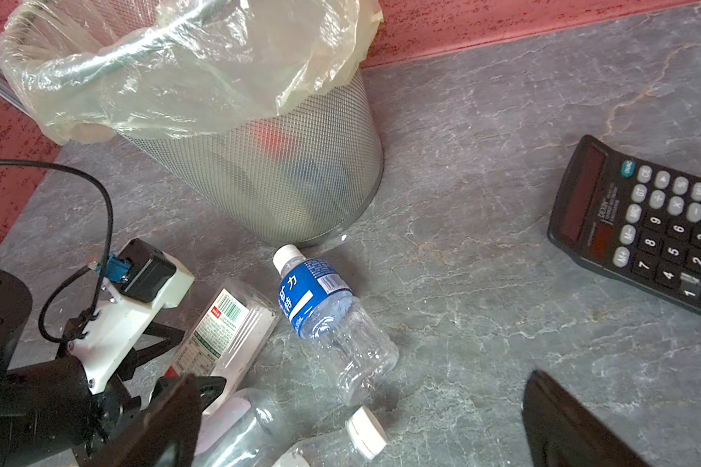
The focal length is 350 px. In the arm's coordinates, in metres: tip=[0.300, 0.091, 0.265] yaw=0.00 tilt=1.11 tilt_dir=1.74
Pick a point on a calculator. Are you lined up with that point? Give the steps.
Calculator: at (650, 227)
Going straight down, the gripper lands at: (451, 437)
Offset right in the image ~ 0.196 m
Offset up in the image ~ 0.140 m
Image right, in the arm's axes = (cos(yaw), sin(yaw)) = (cos(0.00), sin(0.00)) = (1.000, 0.000)
Image up, in the arm's axes = (-sin(yaw), cos(yaw)) = (0.000, 1.000)
Move = offset right * image right + offset up * image up = 0.196 * (1.000, 0.000) + 0.140 * (0.000, 1.000) = (0.196, 0.140) m
Target = tip + move = (0.300, 0.091) + (0.196, 0.140) = (0.496, 0.231) m
Length of the move = sqrt(0.196**2 + 0.140**2) = 0.241 m
Lined up (within 0.02 m)? 0.241 >= 0.02, so no
